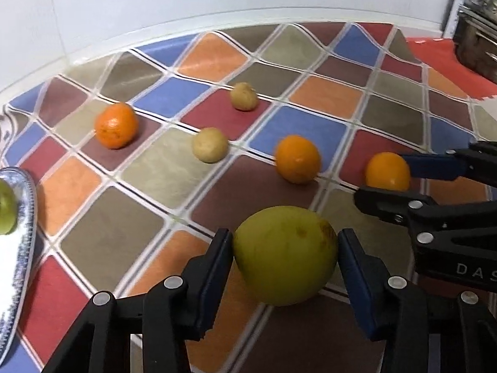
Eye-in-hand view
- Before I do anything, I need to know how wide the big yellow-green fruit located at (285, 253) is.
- about 0.047 metres
